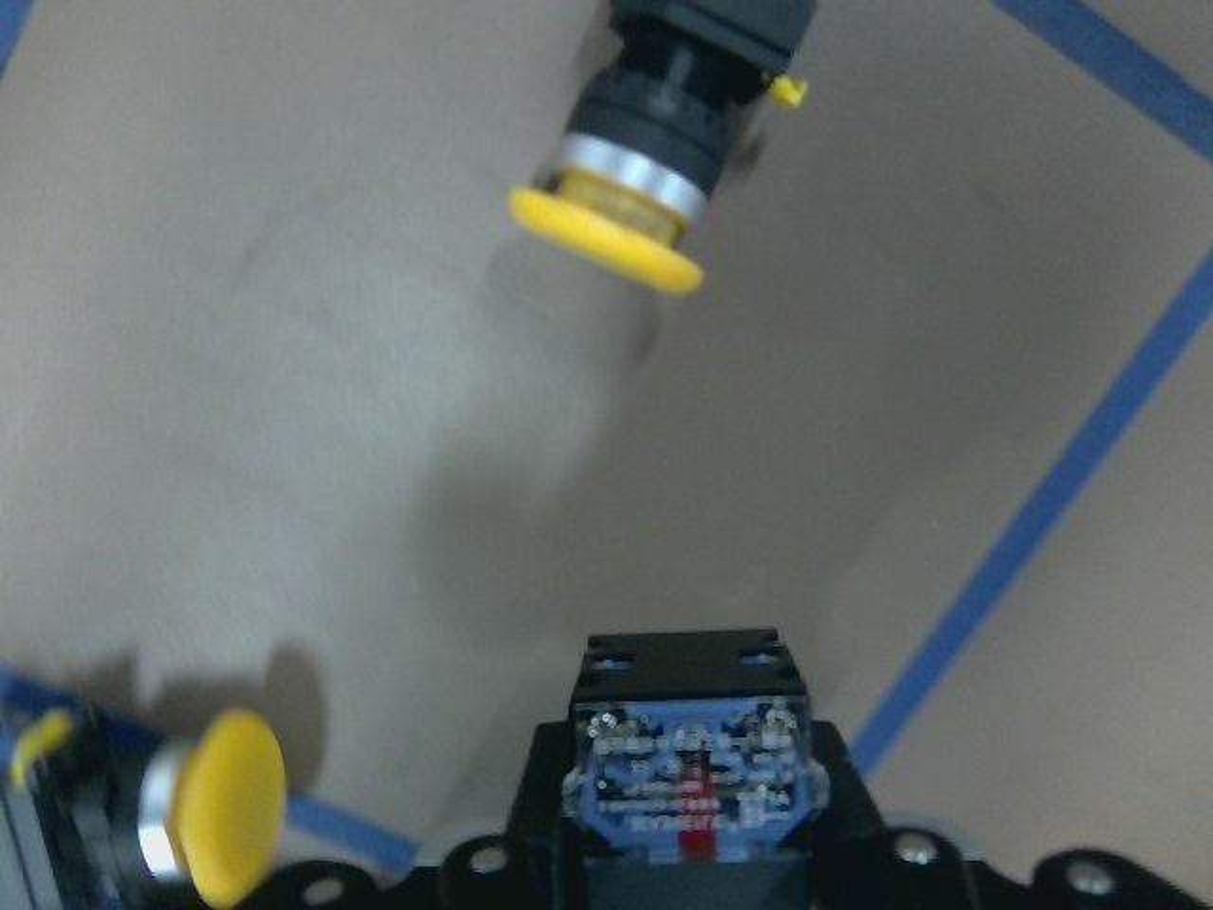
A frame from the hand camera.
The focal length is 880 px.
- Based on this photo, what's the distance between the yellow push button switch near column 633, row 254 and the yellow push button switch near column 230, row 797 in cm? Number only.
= 13.4
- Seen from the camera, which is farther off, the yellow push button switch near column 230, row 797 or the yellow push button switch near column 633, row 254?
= yellow push button switch near column 230, row 797
